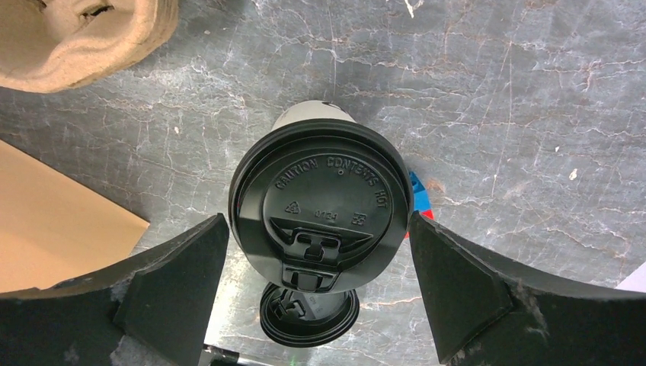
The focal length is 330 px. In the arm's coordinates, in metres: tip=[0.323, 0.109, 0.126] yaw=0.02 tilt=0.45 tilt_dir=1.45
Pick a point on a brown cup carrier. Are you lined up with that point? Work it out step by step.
Brown cup carrier: at (70, 40)
Where the gripper would land: (317, 218)
Error right in the picture ≈ -0.114 m
Error up in the picture ≈ 0.075 m
Picture right, in the arm's axes = (cos(yaw), sin(yaw)) = (cos(0.02), sin(0.02)) = (1.000, 0.020)
Picture up, in the arm's axes = (-sin(yaw), cos(yaw)) = (-0.020, 1.000)
Move = error right * picture right + error up * picture up = -0.114 * (1.000, 0.020) + 0.075 * (-0.020, 1.000) = (-0.116, 0.073) m
New position = tip + move = (0.323, 0.109) + (-0.116, 0.073) = (0.207, 0.182) m
Length of the move = sqrt((-0.116)^2 + 0.073^2) = 0.137 m
Lined up (within 0.02 m)? 0.137 >= 0.02, so no
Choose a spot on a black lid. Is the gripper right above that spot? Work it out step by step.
Black lid: at (321, 194)
Where the gripper would land: (317, 218)
Error right in the picture ≈ 0.001 m
Error up in the picture ≈ 0.013 m
Picture right, in the arm's axes = (cos(yaw), sin(yaw)) = (cos(0.02), sin(0.02)) = (1.000, 0.020)
Picture up, in the arm's axes = (-sin(yaw), cos(yaw)) = (-0.020, 1.000)
Move = error right * picture right + error up * picture up = 0.001 * (1.000, 0.020) + 0.013 * (-0.020, 1.000) = (0.001, 0.013) m
New position = tip + move = (0.323, 0.109) + (0.001, 0.013) = (0.324, 0.122) m
Length of the move = sqrt(0.001^2 + 0.013^2) = 0.013 m
Lined up (within 0.02 m)? 0.013 < 0.02, so yes
